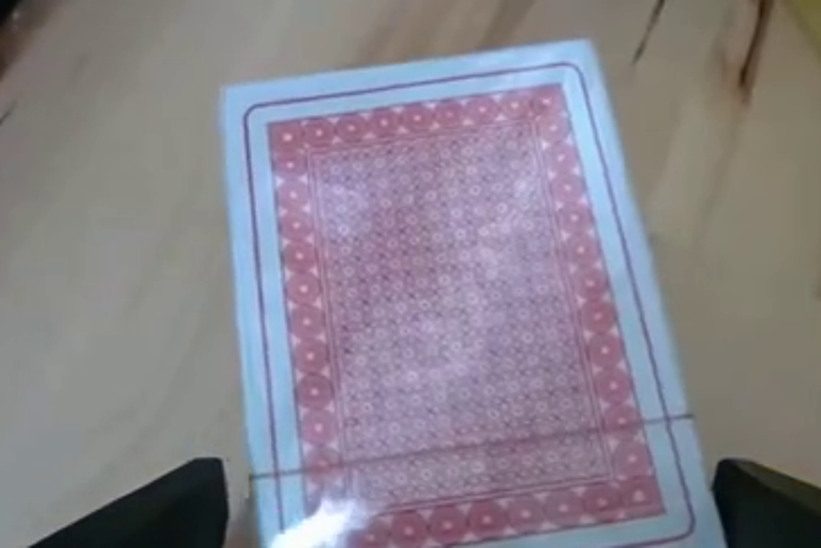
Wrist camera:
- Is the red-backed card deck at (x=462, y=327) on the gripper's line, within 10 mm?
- no
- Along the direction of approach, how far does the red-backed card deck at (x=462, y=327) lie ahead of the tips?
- 13 mm or so.
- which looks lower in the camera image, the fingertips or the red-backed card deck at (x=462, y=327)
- The fingertips are lower in the camera image.
